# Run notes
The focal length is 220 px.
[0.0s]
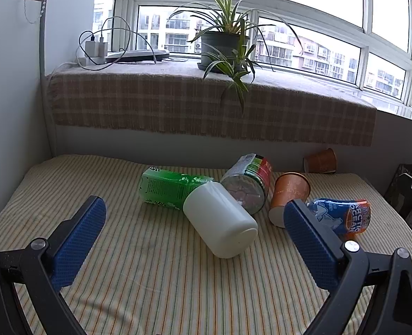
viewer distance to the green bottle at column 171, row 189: 33.6 cm.
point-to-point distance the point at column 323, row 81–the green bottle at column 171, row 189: 126.0 cm.
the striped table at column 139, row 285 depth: 23.3 cm.
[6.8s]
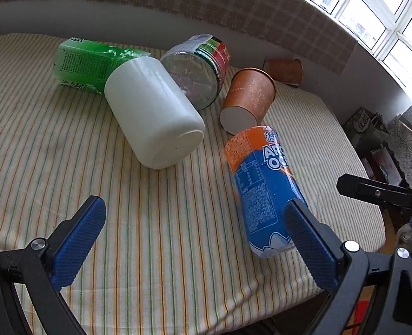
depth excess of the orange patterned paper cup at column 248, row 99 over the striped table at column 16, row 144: 9.5 cm.
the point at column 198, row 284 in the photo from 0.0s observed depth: 24.7 cm.
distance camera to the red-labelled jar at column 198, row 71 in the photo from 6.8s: 22.2 cm.
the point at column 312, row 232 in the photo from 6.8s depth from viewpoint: 8.1 cm.
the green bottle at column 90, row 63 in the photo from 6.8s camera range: 19.2 cm.
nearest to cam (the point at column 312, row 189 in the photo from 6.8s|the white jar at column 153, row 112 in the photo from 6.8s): The white jar at column 153, row 112 in the photo from 6.8s.
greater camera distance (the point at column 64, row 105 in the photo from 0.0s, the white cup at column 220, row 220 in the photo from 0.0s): The point at column 64, row 105 in the photo from 0.0s.
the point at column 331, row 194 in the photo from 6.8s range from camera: 31.1 cm.
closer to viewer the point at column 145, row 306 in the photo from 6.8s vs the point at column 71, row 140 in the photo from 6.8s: The point at column 145, row 306 in the photo from 6.8s.
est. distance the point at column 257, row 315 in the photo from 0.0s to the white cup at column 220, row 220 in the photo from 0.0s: 13.5 cm.
